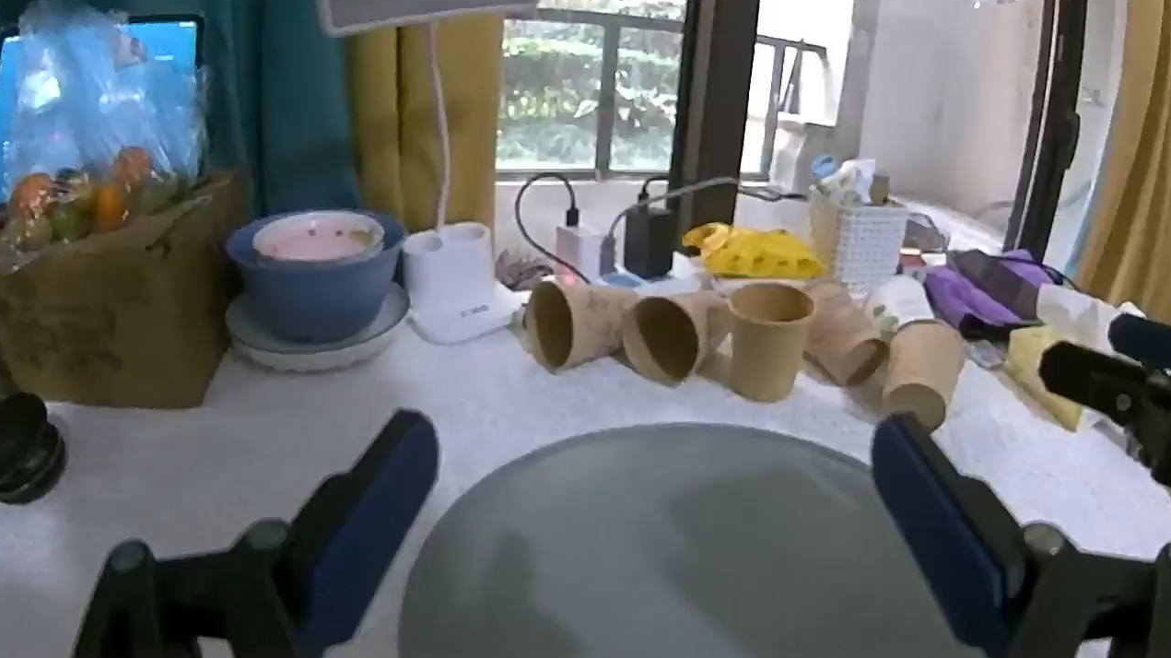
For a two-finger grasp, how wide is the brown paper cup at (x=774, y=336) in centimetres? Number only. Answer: 5.7
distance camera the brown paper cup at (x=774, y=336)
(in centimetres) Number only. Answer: 41.6
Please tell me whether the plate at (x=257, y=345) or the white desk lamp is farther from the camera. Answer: white desk lamp
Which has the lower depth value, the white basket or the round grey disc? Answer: round grey disc
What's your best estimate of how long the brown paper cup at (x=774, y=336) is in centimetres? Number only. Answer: 9.7
